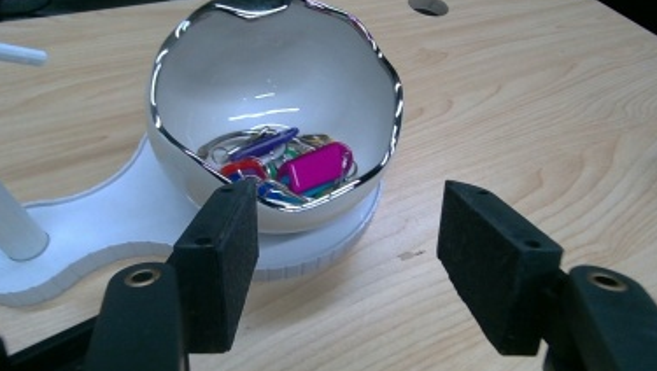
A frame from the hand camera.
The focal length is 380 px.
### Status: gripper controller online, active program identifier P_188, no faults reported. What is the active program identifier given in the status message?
The active program identifier is P_188.

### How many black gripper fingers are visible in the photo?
Two gripper fingers.

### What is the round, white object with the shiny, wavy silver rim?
It is a bowl.

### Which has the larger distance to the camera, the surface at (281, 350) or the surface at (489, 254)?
My answer is the surface at (281, 350).

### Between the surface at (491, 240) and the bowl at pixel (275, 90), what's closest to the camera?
It's the surface at (491, 240).

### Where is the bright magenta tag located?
The magenta tag is inside the bowl.

